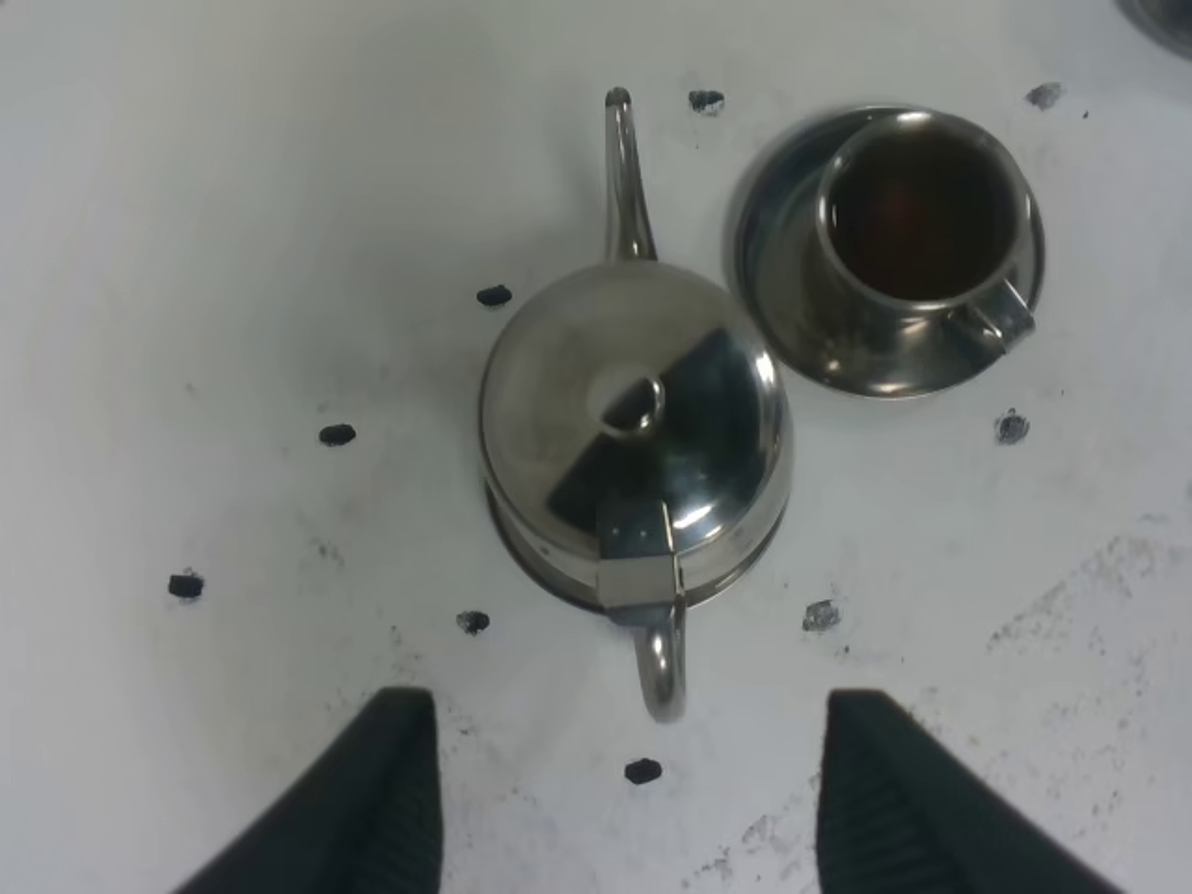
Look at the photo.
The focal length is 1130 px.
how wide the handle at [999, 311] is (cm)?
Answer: Best guess: 1.4 centimetres.
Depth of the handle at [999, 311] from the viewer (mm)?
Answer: Roughly 329 millimetres.
